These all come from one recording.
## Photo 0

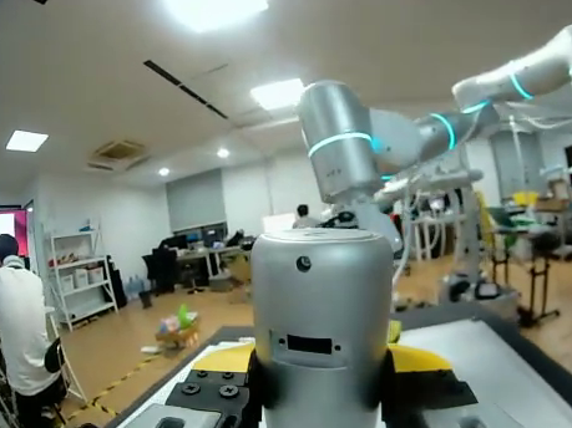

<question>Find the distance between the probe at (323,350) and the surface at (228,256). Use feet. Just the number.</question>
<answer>12.7</answer>
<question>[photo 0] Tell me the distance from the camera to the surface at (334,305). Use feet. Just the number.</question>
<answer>0.2</answer>
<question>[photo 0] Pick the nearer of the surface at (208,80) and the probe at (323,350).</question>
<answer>probe at (323,350)</answer>
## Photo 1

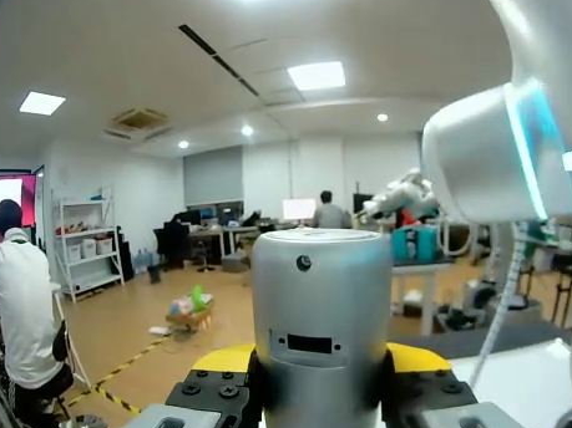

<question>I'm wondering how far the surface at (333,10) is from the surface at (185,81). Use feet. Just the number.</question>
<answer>6.0</answer>
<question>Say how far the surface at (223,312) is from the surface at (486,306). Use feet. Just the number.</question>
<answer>8.3</answer>
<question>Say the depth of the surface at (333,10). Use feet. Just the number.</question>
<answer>5.4</answer>
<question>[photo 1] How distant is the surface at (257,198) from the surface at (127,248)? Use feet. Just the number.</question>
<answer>8.9</answer>
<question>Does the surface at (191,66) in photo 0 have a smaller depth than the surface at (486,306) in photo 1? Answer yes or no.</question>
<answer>No.</answer>
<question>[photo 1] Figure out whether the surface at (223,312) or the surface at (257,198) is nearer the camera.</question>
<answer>surface at (223,312)</answer>
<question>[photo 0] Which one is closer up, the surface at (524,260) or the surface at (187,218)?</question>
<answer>surface at (524,260)</answer>
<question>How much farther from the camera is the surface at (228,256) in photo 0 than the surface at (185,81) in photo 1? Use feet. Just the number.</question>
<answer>3.7</answer>
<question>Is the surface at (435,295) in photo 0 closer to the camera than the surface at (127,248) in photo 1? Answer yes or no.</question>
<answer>Yes.</answer>
